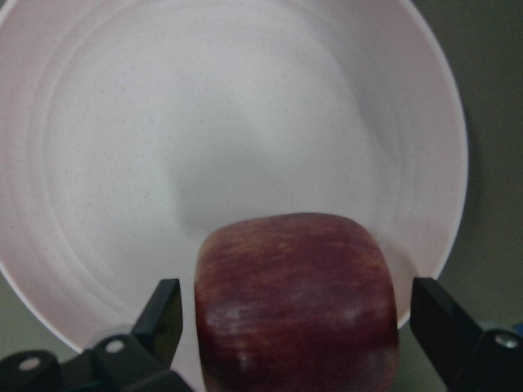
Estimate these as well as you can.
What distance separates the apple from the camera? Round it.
4 inches
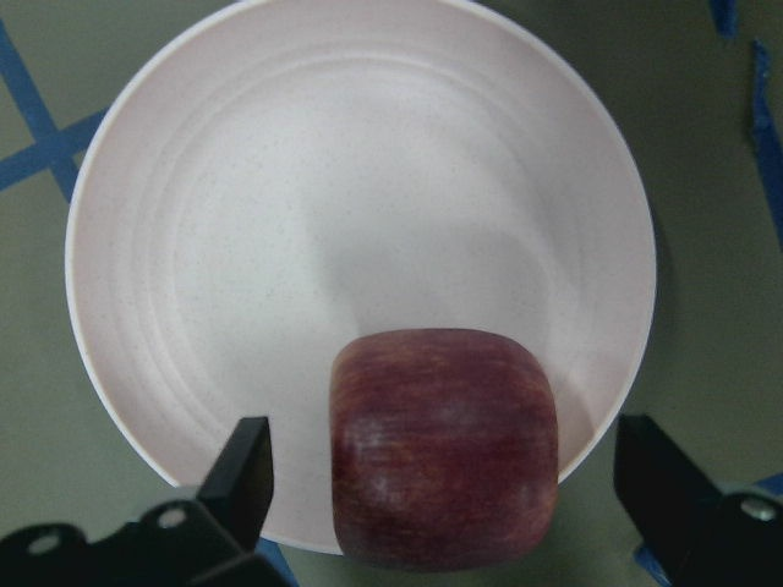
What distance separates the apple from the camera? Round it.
6 inches
